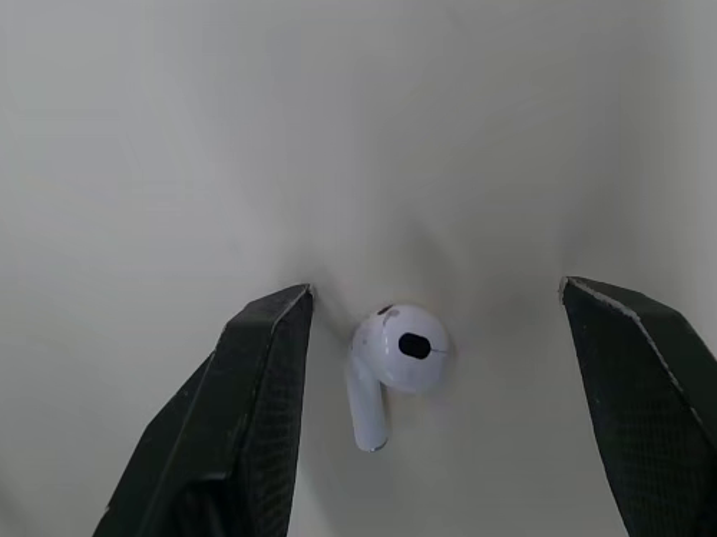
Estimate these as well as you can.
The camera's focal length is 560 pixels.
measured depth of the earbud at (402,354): 99 millimetres
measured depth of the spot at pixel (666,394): 65 millimetres
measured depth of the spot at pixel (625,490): 76 millimetres
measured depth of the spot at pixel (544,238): 98 millimetres
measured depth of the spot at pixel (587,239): 98 millimetres
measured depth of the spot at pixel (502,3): 86 millimetres
